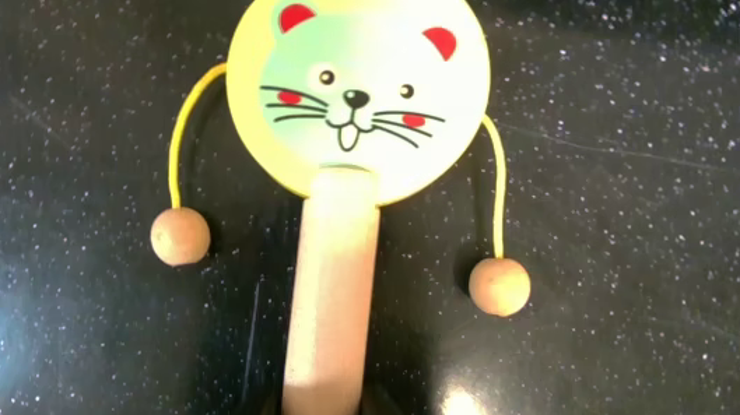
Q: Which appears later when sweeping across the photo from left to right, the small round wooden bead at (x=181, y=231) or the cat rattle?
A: The cat rattle
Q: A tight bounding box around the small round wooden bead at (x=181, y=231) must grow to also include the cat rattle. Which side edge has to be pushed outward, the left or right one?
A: Right
